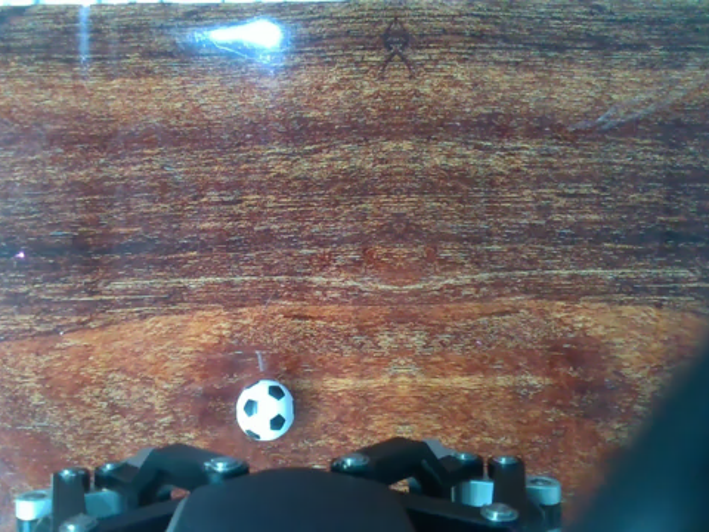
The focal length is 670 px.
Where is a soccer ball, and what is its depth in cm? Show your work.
Pixel: (265, 401)
Edges: (265, 380), (265, 439)
Apparent size = 439 - 380 = 59 px
Actual size ≈ 3.4 cm
Distance from the camera = focal length · actual size / apparent size = 670 · 3.4 / 59 = 38.6 cm
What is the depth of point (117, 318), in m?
0.422
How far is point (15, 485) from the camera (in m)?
0.420
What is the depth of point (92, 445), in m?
0.421
